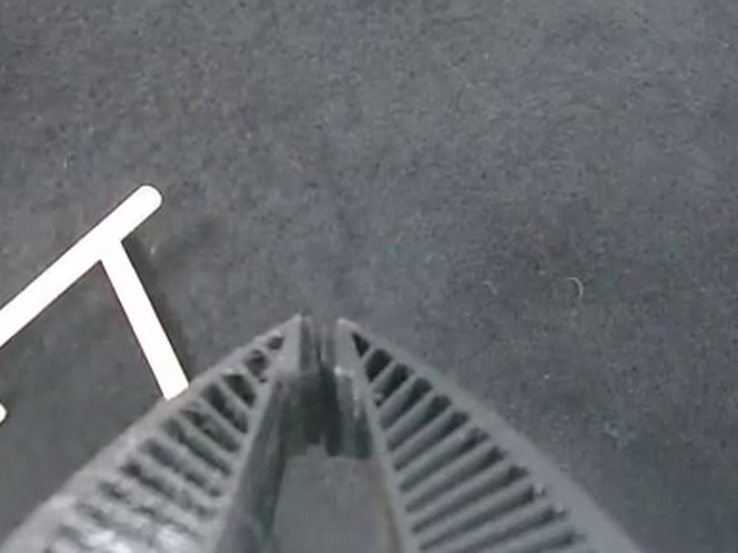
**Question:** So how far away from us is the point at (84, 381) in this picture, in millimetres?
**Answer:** Seen from the camera, the point at (84, 381) lies at a depth of 198 millimetres.

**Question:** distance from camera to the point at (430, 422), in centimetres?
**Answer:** The camera is separated from the point at (430, 422) by 10.9 centimetres.

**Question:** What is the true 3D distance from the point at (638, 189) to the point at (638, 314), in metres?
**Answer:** As the crow flies, the point at (638, 189) to the point at (638, 314) is 0.028 metres.

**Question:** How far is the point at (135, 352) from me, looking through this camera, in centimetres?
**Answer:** The distance from the camera to the point at (135, 352) is 19.8 centimetres.

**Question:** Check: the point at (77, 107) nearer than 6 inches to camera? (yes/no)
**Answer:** no

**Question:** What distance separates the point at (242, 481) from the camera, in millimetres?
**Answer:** From where the picture was taken, the point at (242, 481) is about 101 millimetres away.

